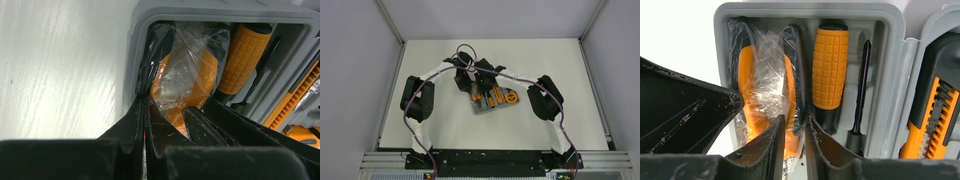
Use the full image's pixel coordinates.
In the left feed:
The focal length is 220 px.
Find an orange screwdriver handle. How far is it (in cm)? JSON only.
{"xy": [244, 56], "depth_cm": 13.4}
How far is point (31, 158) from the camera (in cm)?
3.2
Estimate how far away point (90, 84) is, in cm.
15.3
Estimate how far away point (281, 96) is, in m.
0.17
